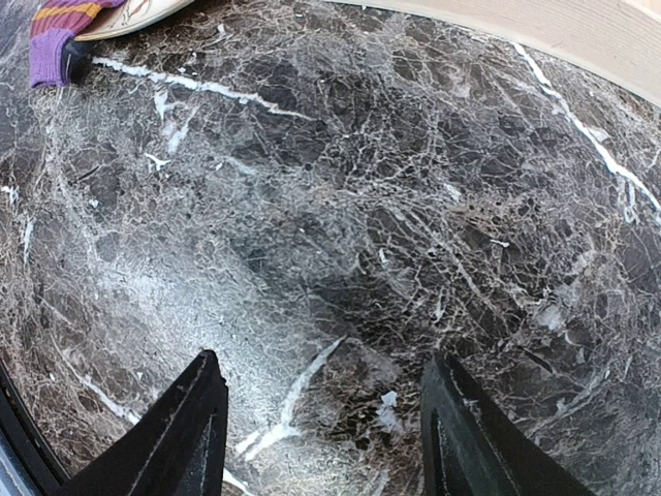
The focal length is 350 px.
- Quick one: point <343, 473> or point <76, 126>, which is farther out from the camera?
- point <76, 126>
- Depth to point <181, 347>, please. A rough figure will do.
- 147 millimeters
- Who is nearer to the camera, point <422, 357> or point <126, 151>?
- point <422, 357>
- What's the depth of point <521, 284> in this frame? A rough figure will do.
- 130 millimeters
